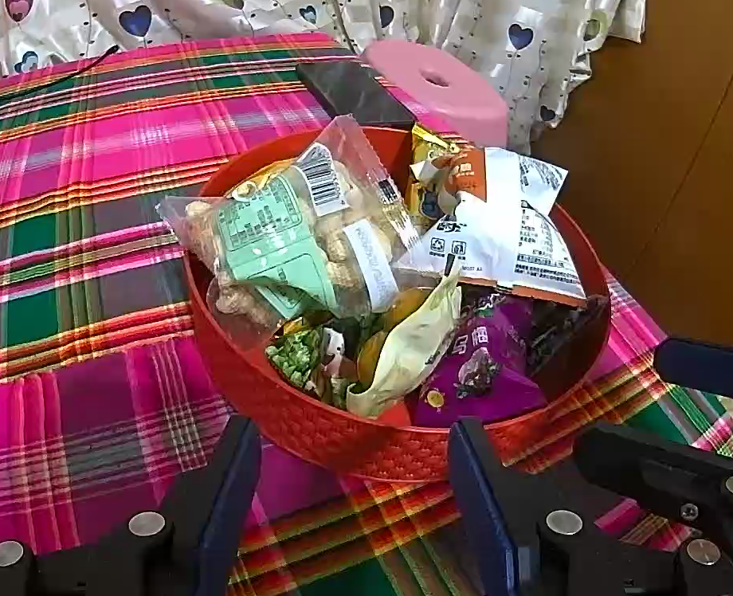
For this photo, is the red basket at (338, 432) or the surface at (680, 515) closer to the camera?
The surface at (680, 515)
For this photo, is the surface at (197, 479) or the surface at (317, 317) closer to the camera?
The surface at (197, 479)
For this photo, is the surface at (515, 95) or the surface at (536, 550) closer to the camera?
The surface at (536, 550)
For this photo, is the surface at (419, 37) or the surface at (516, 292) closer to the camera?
The surface at (516, 292)
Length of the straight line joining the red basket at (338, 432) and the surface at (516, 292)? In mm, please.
97 millimeters
